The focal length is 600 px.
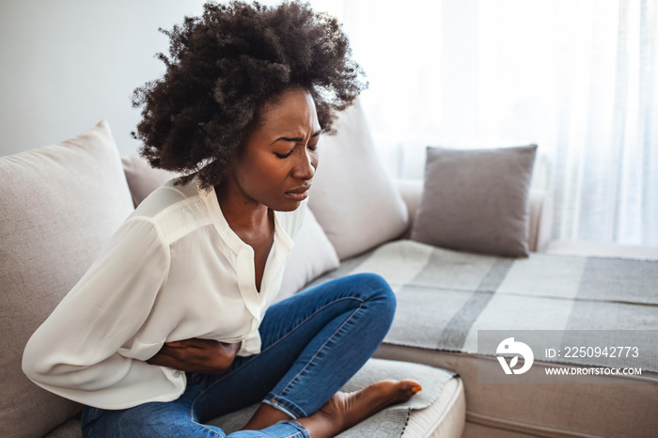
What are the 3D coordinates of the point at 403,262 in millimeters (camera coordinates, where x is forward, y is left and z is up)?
(2139, -265, -155)

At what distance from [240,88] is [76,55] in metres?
0.96

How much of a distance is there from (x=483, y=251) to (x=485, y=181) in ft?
0.83

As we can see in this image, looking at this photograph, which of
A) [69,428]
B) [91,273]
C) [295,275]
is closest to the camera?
[91,273]

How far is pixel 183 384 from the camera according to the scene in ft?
3.78

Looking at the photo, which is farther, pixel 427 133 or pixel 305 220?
pixel 427 133

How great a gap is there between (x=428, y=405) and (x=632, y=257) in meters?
1.23

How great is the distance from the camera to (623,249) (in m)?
2.27

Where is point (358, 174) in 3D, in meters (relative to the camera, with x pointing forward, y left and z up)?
(2.22, -0.11, 0.16)

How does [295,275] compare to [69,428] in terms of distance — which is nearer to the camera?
[69,428]

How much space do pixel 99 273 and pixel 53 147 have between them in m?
0.54

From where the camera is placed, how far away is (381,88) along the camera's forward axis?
114 inches

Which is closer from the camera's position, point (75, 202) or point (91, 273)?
point (91, 273)

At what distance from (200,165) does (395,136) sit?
6.34 feet

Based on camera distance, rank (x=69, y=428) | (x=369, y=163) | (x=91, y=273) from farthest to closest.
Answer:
(x=369, y=163)
(x=69, y=428)
(x=91, y=273)

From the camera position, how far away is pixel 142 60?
1.98 meters

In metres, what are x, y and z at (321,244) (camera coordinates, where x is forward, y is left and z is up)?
(1.96, 0.03, -0.08)

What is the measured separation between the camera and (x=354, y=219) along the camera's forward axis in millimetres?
2178

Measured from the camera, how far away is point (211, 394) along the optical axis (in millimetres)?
1242

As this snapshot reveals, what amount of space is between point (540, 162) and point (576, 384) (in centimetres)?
146

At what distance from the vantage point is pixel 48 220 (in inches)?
45.7

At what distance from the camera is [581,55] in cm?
251

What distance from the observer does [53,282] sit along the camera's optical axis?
3.71 feet
